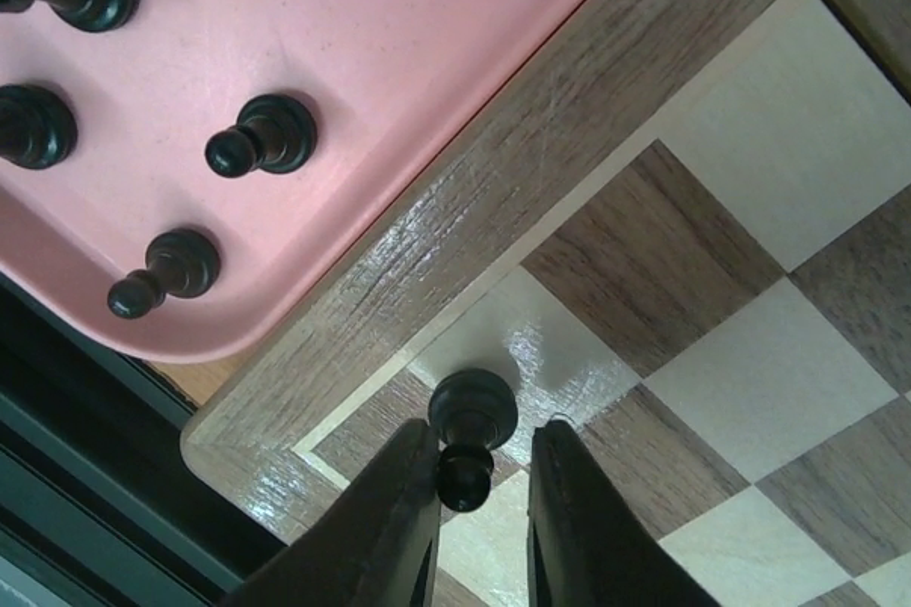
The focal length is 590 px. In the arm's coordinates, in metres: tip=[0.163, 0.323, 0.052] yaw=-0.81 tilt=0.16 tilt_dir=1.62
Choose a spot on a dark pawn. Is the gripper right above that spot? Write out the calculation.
Dark pawn: pixel (38, 127)
Where the gripper would land: (490, 453)
Gap right in the picture ≈ -0.096 m
Gap up in the picture ≈ 0.046 m
Picture right, in the arm's axes = (cos(yaw), sin(yaw)) = (cos(-0.81), sin(-0.81)) = (0.689, -0.724)
Picture up, in the arm's axes = (-sin(yaw), cos(yaw)) = (0.724, 0.689)
Move = gap right × picture right + gap up × picture up = -0.096 × (0.689, -0.724) + 0.046 × (0.724, 0.689) = (-0.033, 0.101) m
Goal = tip + move = (0.163, 0.323) + (-0.033, 0.101) = (0.130, 0.424) m
Distance to move = √((-0.033)² + 0.101²) = 0.106 m
Lined up (within 0.02 m)? 0.106 ≥ 0.02, so no
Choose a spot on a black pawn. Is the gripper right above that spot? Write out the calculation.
Black pawn: pixel (183, 260)
Where the gripper would land: (490, 453)
Gap right in the picture ≈ -0.070 m
Gap up in the picture ≈ 0.018 m
Picture right, in the arm's axes = (cos(yaw), sin(yaw)) = (cos(-0.81), sin(-0.81)) = (0.689, -0.724)
Picture up, in the arm's axes = (-sin(yaw), cos(yaw)) = (0.724, 0.689)
Move = gap right × picture right + gap up × picture up = -0.070 × (0.689, -0.724) + 0.018 × (0.724, 0.689) = (-0.035, 0.063) m
Goal = tip + move = (0.163, 0.323) + (-0.035, 0.063) = (0.128, 0.386) m
Distance to move = √((-0.035)² + 0.063²) = 0.072 m
Lined up (within 0.02 m)? 0.072 ≥ 0.02, so no
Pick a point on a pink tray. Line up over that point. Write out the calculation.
Pink tray: pixel (390, 2)
Where the gripper would land: (490, 453)
Gap right in the picture ≈ -0.024 m
Gap up in the picture ≈ 0.069 m
Picture right, in the arm's axes = (cos(yaw), sin(yaw)) = (cos(-0.81), sin(-0.81)) = (0.689, -0.724)
Picture up, in the arm's axes = (-sin(yaw), cos(yaw)) = (0.724, 0.689)
Move = gap right × picture right + gap up × picture up = -0.024 × (0.689, -0.724) + 0.069 × (0.724, 0.689) = (0.033, 0.065) m
Goal = tip + move = (0.163, 0.323) + (0.033, 0.065) = (0.196, 0.388) m
Distance to move = √(0.033² + 0.065²) = 0.073 m
Lined up before the move (within 0.02 m)? 0.073 ≥ 0.02, so no
